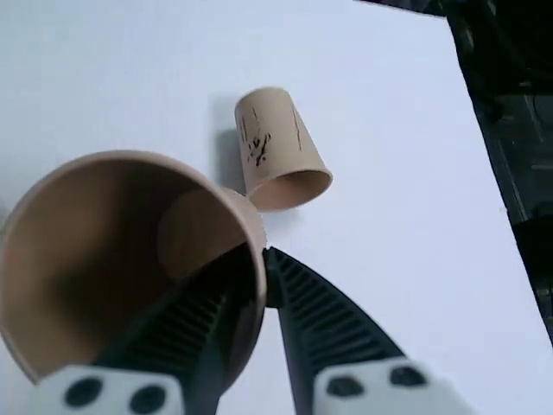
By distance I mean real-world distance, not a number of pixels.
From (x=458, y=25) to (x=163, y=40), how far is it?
121.9 cm

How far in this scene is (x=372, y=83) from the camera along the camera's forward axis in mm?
442

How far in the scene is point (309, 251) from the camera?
34.4 centimetres

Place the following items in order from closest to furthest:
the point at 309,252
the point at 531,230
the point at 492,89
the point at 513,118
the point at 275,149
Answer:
1. the point at 275,149
2. the point at 309,252
3. the point at 531,230
4. the point at 492,89
5. the point at 513,118

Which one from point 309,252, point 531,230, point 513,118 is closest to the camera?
point 309,252

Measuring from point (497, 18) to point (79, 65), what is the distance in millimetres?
1246

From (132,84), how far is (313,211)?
19.6 cm

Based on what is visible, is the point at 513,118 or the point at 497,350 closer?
the point at 497,350

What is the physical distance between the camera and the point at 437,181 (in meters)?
0.424

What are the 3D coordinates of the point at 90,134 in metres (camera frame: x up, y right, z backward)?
(0.059, -0.156, -0.315)

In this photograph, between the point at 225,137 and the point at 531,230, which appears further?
the point at 531,230

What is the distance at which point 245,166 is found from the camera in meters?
0.312

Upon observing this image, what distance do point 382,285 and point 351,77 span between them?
0.756 feet

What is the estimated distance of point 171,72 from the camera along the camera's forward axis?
362mm

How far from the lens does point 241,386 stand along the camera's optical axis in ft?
0.950

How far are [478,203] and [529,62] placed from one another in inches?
38.46

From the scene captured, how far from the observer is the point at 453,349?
14.20 inches

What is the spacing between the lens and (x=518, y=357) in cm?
38.3

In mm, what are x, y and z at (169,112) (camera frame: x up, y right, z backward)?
(84, -102, -346)

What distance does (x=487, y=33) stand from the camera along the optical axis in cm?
120.1

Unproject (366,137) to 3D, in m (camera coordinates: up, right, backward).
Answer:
(0.075, 0.087, -0.412)

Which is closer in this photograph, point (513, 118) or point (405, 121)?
point (405, 121)

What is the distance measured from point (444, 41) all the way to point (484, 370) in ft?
1.313
